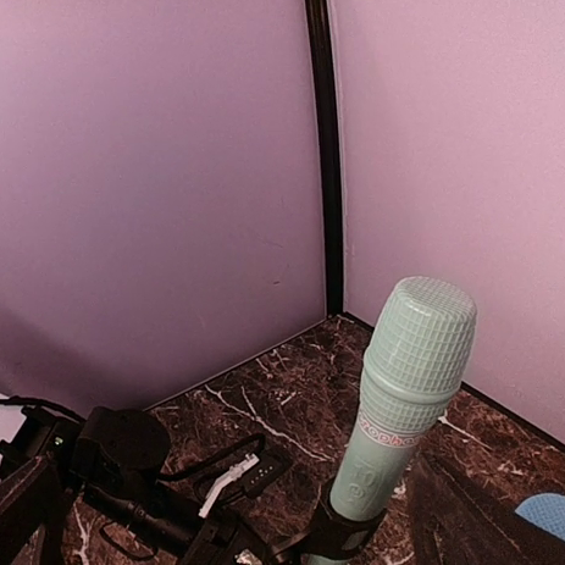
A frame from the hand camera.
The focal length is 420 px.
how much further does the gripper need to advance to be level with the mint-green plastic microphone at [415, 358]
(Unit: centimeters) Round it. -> 6cm forward.
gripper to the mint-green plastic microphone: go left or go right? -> Right, that's it.
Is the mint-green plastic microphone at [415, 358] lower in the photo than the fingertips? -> No.
